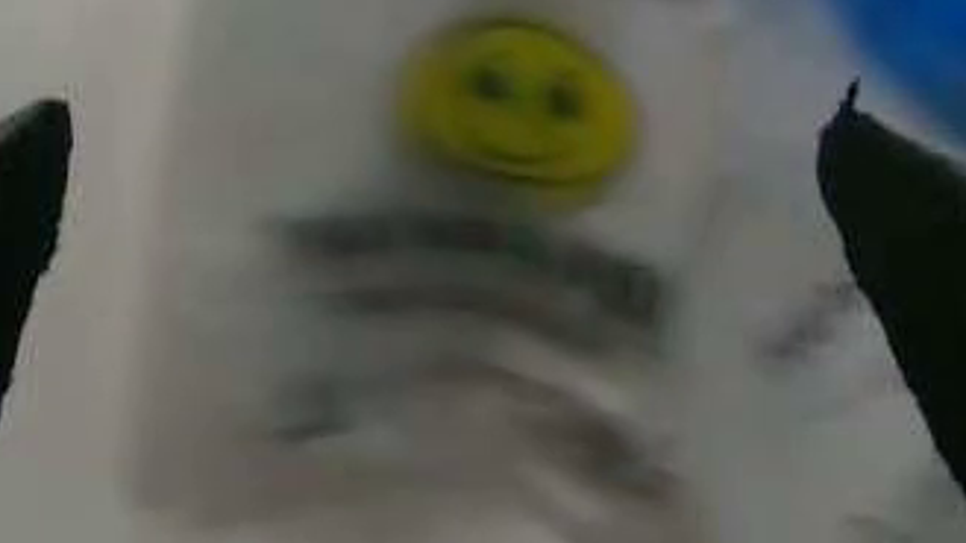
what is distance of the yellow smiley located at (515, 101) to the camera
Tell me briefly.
It's 462 mm away.
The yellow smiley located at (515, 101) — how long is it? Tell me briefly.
Roughly 116 mm at its longest.
